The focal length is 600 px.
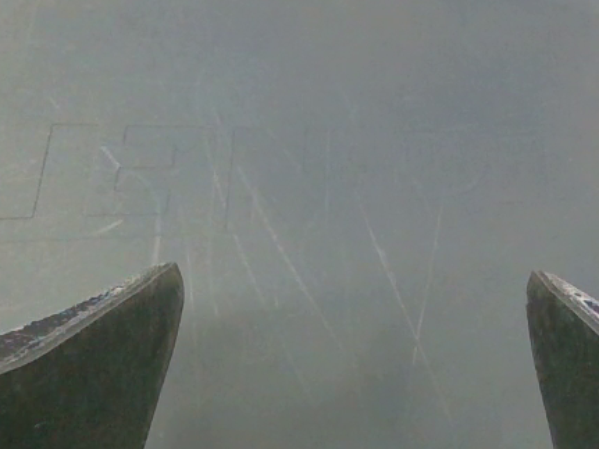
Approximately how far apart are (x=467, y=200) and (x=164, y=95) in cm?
14.4

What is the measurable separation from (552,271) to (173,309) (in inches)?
7.83

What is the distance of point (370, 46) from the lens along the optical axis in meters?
0.295

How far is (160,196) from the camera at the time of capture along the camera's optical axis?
24.4 cm

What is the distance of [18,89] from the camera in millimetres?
245

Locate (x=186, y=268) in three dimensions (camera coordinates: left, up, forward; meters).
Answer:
(0.042, -0.017, 0.237)

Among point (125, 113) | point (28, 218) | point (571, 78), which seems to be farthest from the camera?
point (571, 78)

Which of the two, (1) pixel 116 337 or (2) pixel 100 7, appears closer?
(1) pixel 116 337

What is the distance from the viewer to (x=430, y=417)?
0.782 feet

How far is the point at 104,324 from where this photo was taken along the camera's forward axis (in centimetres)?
11.3

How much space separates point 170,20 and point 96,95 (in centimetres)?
4.9

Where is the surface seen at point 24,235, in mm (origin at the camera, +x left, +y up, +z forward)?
(96, -4, 227)

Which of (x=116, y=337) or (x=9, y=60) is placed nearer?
(x=116, y=337)

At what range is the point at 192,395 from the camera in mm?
221

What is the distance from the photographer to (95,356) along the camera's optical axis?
0.360ft

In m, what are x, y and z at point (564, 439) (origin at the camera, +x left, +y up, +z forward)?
(-0.052, -0.042, 0.112)

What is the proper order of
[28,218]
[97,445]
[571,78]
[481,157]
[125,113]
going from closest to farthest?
[97,445]
[28,218]
[125,113]
[481,157]
[571,78]

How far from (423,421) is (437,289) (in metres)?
0.056

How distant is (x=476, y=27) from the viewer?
1.042 feet

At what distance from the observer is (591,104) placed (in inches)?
12.64

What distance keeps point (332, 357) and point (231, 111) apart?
11.3cm

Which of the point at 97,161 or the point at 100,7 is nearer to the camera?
the point at 97,161

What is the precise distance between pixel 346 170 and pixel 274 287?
0.209ft
